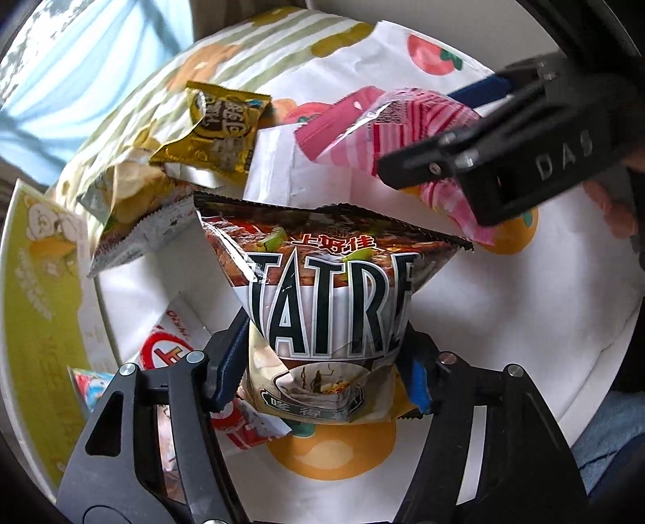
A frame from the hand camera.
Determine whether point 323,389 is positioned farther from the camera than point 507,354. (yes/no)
no
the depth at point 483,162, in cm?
6.4
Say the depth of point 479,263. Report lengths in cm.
14.3
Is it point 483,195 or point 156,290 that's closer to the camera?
point 483,195
